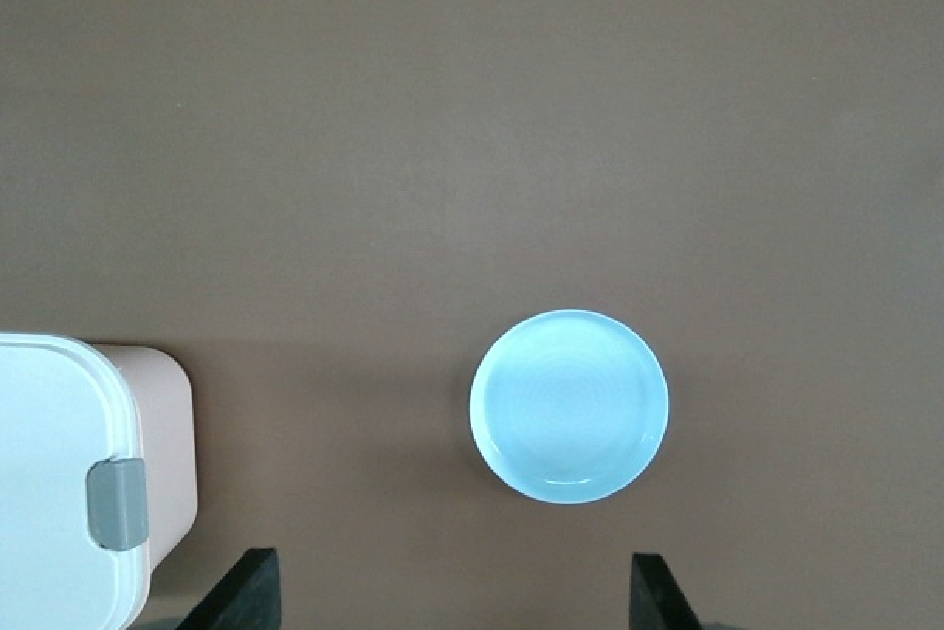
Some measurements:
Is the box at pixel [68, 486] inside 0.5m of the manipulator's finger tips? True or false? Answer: True.
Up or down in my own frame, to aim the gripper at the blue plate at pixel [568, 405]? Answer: Down.
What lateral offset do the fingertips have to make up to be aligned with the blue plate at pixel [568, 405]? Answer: Right 0.080m.
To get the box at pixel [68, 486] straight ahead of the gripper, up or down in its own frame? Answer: Down.
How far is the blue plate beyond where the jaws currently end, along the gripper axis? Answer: 0.406m.
